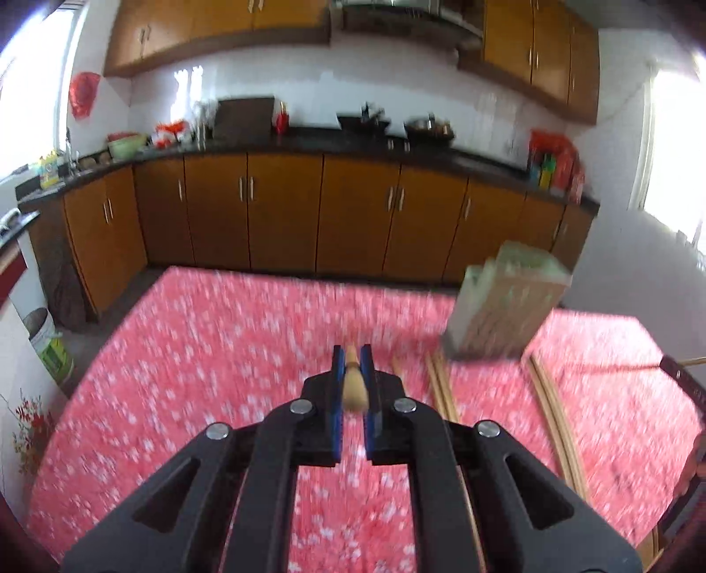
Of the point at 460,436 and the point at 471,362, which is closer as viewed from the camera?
the point at 460,436

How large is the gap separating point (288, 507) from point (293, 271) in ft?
5.004

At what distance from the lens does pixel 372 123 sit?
1230 mm

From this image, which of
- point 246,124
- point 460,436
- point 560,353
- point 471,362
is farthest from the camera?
point 246,124

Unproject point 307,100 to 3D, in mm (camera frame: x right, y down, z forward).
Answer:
(-293, -1227, 1453)

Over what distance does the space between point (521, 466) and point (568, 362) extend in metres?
0.426

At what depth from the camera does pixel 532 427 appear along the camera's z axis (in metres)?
0.236

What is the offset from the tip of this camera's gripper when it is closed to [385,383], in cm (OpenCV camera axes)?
(1.2, 0.0, -3.7)

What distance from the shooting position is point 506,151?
64.73 inches

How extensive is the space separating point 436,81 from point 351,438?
79.57 inches

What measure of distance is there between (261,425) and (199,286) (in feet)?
1.253

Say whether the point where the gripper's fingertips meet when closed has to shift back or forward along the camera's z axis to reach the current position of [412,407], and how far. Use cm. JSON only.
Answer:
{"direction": "back", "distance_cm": 5.3}

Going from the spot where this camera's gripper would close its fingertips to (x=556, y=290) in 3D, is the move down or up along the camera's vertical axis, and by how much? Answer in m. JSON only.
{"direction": "up", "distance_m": 0.032}

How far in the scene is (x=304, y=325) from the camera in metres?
0.347

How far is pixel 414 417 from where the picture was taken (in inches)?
2.85

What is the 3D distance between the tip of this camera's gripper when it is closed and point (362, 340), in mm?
211

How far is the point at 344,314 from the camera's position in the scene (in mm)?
377

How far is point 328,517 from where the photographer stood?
0.518ft

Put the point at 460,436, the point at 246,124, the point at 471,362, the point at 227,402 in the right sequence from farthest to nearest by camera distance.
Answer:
the point at 246,124, the point at 471,362, the point at 227,402, the point at 460,436

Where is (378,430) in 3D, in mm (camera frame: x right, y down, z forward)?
(8, 42, 72)

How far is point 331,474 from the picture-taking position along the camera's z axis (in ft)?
0.631

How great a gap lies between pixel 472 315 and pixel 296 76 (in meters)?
1.843

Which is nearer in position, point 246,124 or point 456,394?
point 456,394

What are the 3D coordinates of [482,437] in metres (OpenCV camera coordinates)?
(0.037, 0.042, 0.062)

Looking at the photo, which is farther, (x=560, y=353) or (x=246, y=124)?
(x=246, y=124)

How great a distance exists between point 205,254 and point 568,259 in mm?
2474

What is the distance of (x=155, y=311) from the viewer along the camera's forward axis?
1.040 ft
